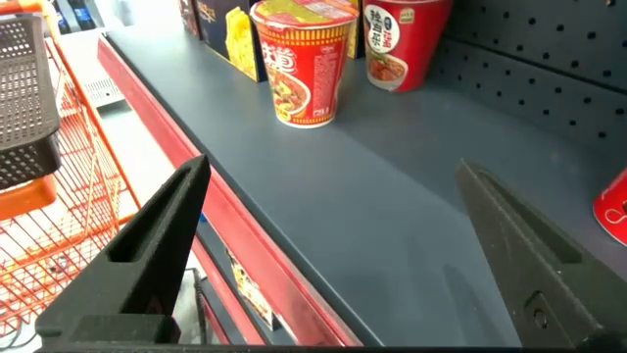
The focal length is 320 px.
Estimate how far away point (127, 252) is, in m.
0.082
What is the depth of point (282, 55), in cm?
29.4
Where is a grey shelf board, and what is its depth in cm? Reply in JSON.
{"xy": [345, 187], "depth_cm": 28.3}
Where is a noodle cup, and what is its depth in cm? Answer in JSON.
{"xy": [404, 23], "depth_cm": 33.9}
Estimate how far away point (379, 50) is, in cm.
37.5
